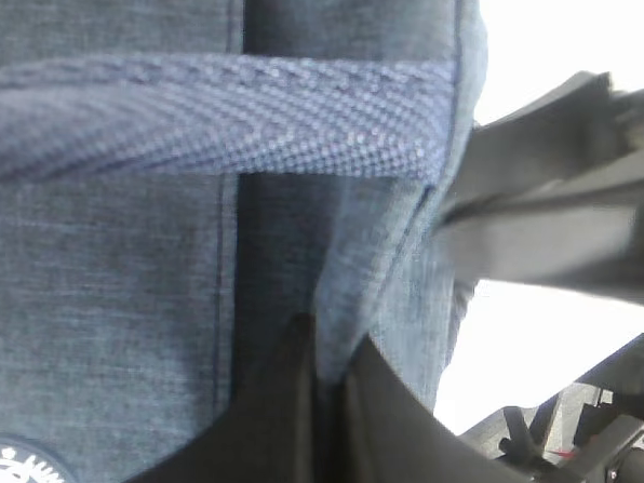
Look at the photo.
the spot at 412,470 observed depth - 6.4 cm
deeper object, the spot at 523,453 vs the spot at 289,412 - the spot at 523,453
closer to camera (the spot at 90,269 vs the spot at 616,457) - the spot at 90,269
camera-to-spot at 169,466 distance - 6.3 cm
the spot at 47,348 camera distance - 11.8 cm
